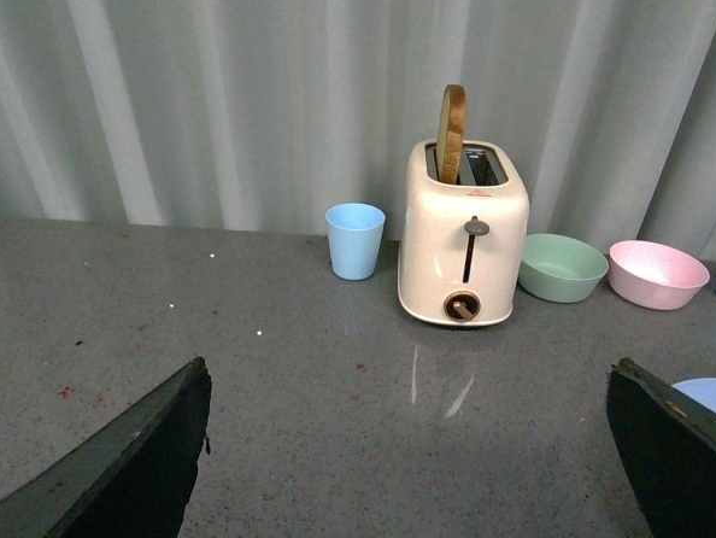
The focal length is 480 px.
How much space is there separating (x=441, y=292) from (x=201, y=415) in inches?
17.48

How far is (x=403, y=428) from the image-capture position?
431 millimetres

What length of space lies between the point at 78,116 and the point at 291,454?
612 millimetres

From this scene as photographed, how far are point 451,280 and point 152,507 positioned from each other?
45.6cm

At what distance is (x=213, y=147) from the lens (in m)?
0.689

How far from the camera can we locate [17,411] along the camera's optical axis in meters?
0.438

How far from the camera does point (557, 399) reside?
0.466 metres

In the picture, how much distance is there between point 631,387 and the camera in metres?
0.090

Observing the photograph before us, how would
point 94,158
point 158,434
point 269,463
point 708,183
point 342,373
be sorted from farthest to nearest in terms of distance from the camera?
point 94,158 → point 708,183 → point 342,373 → point 269,463 → point 158,434

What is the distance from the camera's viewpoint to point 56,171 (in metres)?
0.734

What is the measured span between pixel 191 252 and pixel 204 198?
4.55 inches

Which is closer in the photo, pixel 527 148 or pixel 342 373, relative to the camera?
pixel 342 373

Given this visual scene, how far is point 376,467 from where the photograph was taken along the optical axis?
1.299 ft

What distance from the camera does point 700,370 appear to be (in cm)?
50.7

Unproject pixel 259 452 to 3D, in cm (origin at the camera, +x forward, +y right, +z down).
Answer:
(40.6, -8.3, 15.6)

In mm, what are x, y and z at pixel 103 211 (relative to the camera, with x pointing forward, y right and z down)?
(805, -426, -96)

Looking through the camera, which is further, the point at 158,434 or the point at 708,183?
the point at 708,183

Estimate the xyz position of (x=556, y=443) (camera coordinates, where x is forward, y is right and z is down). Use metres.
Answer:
(0.421, 0.176, 0.155)

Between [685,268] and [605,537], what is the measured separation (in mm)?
440

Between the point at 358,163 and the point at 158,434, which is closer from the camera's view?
the point at 158,434

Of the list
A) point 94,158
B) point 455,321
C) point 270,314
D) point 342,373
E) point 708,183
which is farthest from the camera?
point 94,158

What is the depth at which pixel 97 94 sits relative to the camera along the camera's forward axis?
655 mm

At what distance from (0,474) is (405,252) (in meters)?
0.417
